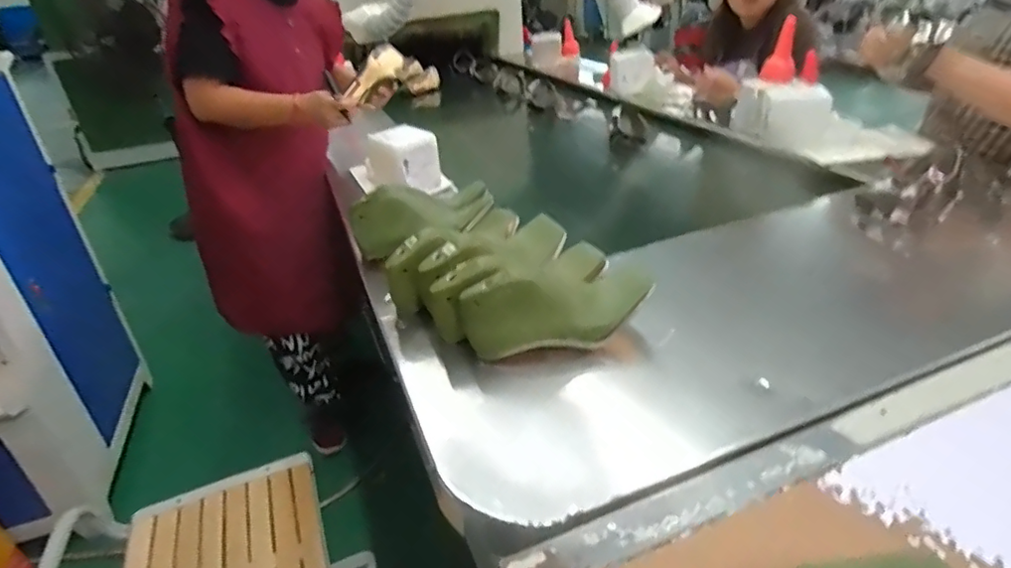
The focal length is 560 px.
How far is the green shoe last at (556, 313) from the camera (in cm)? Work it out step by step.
Endpoints: (459, 312), (653, 288)
True size ≈ 23.8 cm
Apparent size = √((653 - 459)² + (312 - 288)²) = 195 px
Depth = focal length × true size / apparent size = 560 × 23.8 / 195 = 68.3 cm
